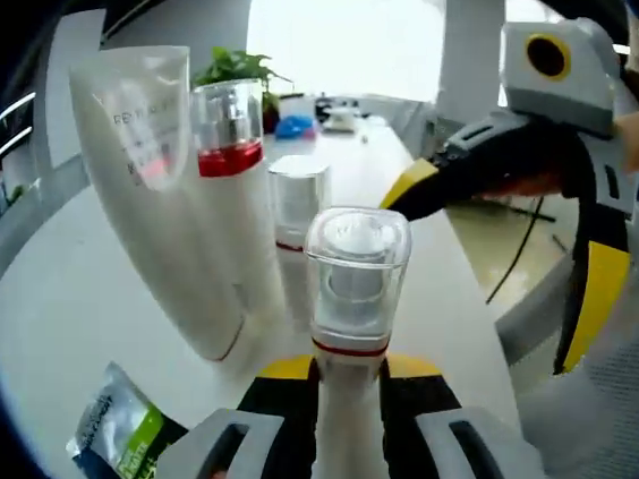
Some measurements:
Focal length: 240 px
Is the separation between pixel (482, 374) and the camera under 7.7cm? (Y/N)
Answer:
N
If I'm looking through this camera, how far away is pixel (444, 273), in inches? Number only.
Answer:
8.6
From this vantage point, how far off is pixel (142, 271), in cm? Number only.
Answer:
7.3
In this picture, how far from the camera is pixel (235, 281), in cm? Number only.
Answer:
12.5
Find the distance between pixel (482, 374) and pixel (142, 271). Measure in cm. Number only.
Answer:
21.4
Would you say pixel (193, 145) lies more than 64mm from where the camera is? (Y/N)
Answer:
Y
